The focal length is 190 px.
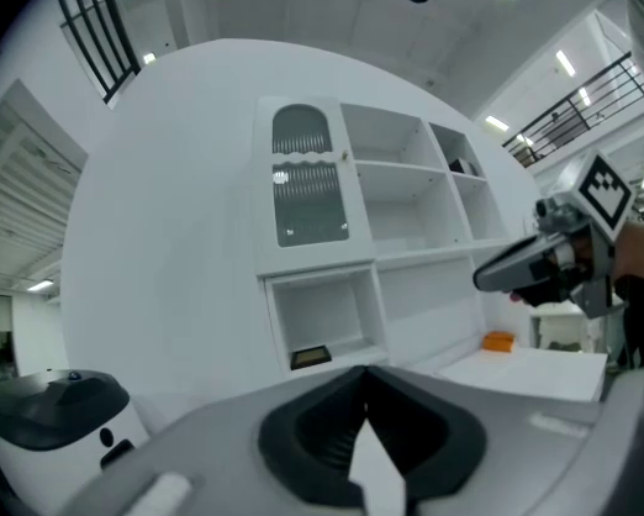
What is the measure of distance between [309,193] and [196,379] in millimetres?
741

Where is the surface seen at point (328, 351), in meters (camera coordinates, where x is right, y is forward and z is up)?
(0.015, 0.555, -0.298)

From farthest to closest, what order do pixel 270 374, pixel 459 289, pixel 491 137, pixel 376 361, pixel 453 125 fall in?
pixel 491 137 > pixel 453 125 > pixel 459 289 > pixel 270 374 > pixel 376 361

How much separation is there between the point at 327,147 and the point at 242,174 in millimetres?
415

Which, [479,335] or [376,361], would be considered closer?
[376,361]

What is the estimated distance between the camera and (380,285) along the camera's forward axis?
0.714m

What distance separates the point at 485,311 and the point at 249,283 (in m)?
1.154

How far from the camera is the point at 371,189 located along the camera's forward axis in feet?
2.335

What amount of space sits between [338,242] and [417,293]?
19.24 inches

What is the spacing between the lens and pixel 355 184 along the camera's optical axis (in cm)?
51.9

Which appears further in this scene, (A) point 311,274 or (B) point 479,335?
(B) point 479,335

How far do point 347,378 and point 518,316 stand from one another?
104.0 centimetres

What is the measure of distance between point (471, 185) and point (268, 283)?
0.958 meters

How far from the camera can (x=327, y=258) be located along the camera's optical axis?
1.500 ft

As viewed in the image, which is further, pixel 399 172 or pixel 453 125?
pixel 453 125

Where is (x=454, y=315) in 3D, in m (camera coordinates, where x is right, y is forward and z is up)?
(0.628, 0.722, -0.270)

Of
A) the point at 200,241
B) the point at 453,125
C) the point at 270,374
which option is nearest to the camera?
the point at 270,374

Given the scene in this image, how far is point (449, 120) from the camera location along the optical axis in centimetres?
112.3

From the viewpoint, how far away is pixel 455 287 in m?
0.759

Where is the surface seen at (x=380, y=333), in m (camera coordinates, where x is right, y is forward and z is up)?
(0.157, 0.465, -0.209)

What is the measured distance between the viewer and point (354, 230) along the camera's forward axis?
48.4 centimetres

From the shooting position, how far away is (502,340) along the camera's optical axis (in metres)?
0.563

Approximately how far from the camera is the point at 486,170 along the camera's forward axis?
1033mm
